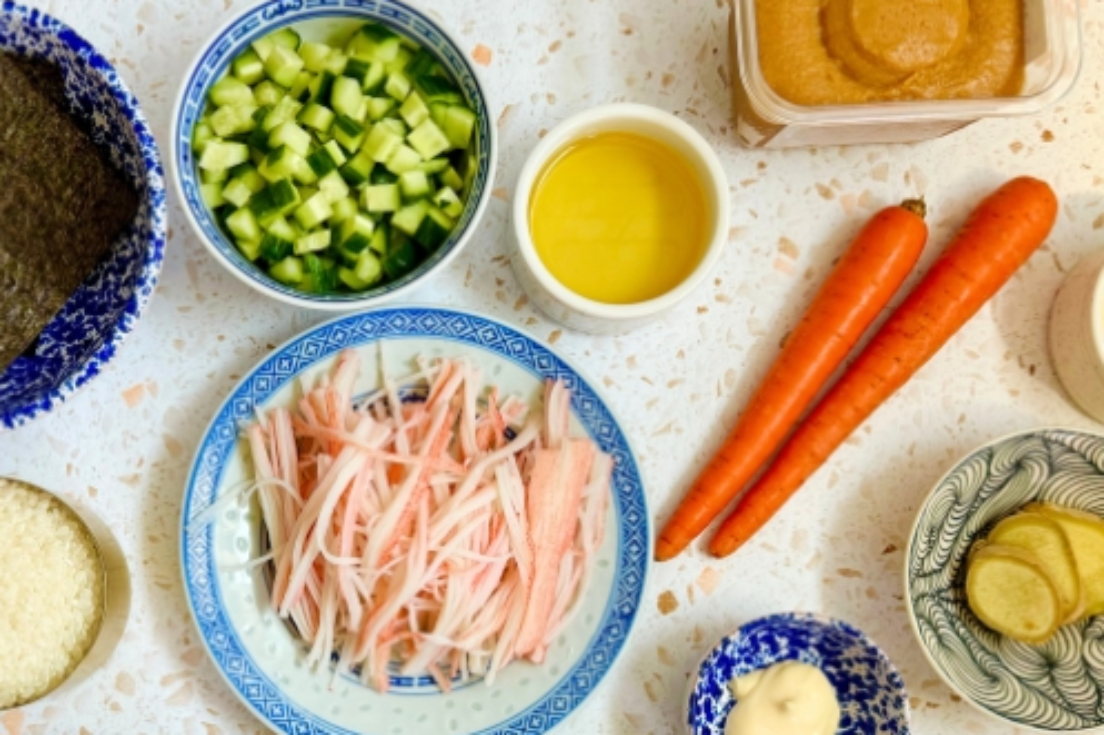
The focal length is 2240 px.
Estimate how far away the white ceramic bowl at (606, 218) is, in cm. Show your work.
Edge pixels: (622, 102), (622, 333)
Physical size ≈ 10.2 cm
Size in the image = 333 - 102 = 231 px
Distance = focal length · physical size / size in the image = 2240 · 10.2 / 231 = 98.9 cm
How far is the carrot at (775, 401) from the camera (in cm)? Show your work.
Edge pixels: (921, 201), (659, 561)
Physical size ≈ 20.3 cm
Size in the image = √((921 - 659)² + (561 - 201)²) = 445 px
Distance = focal length · physical size / size in the image = 2240 · 20.3 / 445 = 102.2 cm
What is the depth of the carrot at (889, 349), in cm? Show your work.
Edge pixels: (1046, 184), (708, 549)
Physical size ≈ 22.7 cm
Size in the image = √((1046 - 708)² + (549 - 184)²) = 497 px
Distance = focal length · physical size / size in the image = 2240 · 22.7 / 497 = 102.3 cm
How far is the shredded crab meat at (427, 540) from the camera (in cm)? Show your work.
Edge pixels: (250, 478), (610, 478)
Physical size ≈ 16.1 cm
Size in the image = 610 - 250 = 360 px
Distance = focal length · physical size / size in the image = 2240 · 16.1 / 360 = 100.2 cm
